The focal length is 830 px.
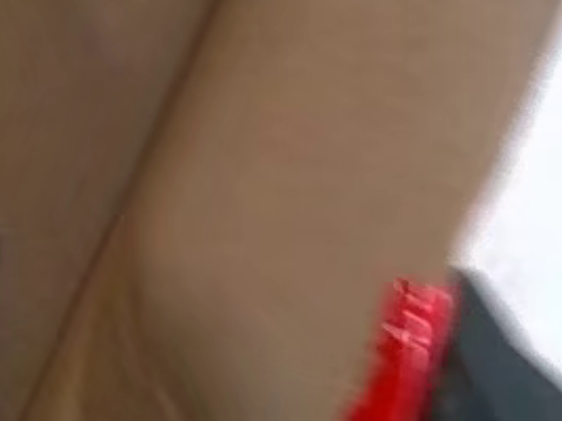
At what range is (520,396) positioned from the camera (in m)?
0.07

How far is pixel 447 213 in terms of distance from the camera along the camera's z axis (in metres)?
0.07

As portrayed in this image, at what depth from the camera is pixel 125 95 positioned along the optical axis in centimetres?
14.6

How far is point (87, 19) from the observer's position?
5.79 inches

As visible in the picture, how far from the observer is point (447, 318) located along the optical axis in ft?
0.23

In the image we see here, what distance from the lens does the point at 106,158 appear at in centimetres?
14.4

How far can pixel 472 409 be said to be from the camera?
70 millimetres

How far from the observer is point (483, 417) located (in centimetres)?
6.9

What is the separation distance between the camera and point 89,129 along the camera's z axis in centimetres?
14.4
